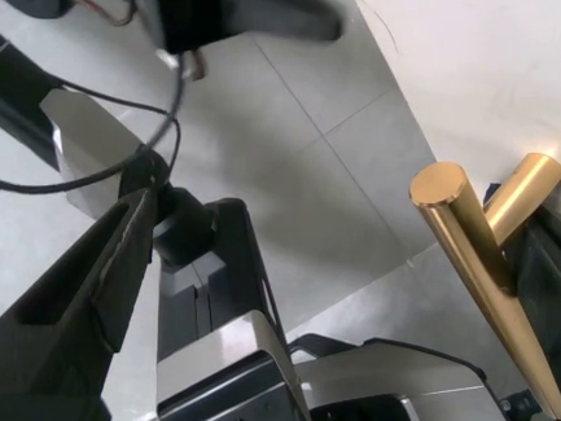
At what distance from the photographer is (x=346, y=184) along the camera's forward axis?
2.503 ft

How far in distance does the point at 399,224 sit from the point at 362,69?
1.103 ft

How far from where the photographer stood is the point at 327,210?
0.797 meters

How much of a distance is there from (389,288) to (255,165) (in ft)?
1.390

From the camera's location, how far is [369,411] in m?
0.567

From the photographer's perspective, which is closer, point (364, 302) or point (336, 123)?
point (336, 123)

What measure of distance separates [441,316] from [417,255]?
0.142 metres

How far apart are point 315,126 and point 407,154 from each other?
0.178m

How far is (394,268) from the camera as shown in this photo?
917 millimetres

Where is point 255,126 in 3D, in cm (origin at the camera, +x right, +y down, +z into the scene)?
(-3.8, -13.4, 67.4)

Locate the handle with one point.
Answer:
(486,264)

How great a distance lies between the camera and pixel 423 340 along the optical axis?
2.645 feet

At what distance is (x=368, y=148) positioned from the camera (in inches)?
28.40

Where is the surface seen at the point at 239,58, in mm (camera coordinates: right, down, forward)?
(-59, -219, 611)

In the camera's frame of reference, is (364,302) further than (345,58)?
Yes

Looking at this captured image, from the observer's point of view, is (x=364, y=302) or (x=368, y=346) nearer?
(x=368, y=346)

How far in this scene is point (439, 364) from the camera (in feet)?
1.787

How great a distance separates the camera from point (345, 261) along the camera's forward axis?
0.887 metres
